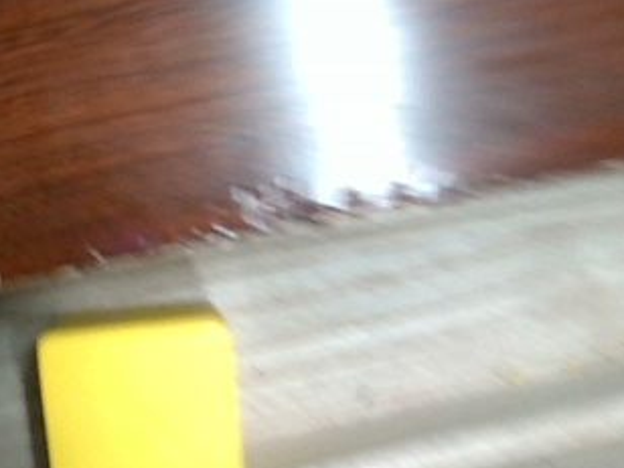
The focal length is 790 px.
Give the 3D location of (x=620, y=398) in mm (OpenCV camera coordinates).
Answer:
(95, 51, 240)

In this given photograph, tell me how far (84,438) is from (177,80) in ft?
0.33

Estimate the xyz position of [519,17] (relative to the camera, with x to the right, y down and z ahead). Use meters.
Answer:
(0.043, -0.044, 0.170)

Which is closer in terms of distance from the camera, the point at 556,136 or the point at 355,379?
the point at 556,136

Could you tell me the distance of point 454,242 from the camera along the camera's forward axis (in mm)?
257

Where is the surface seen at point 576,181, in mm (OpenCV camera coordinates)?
(87, -17, 266)

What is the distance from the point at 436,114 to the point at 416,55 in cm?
1.2

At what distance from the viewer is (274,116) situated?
0.16 meters

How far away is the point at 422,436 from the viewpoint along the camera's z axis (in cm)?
23.2

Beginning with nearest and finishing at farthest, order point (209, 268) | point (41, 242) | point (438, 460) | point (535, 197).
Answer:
1. point (41, 242)
2. point (438, 460)
3. point (209, 268)
4. point (535, 197)

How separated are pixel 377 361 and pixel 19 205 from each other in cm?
13.7

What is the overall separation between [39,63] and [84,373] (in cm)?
8.5

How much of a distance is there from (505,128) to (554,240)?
106mm

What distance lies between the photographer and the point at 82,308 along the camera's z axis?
0.774 feet

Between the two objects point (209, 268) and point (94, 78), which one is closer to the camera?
point (94, 78)

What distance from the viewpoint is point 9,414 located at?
0.763 feet

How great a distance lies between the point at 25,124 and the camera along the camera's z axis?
0.497ft

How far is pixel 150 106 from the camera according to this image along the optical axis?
0.16 metres

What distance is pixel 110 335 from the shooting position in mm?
201

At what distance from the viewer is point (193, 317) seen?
0.697 feet

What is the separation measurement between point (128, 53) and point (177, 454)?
4.23 inches

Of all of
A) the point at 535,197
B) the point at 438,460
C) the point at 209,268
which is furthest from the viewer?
the point at 535,197

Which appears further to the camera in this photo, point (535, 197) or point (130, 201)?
point (535, 197)
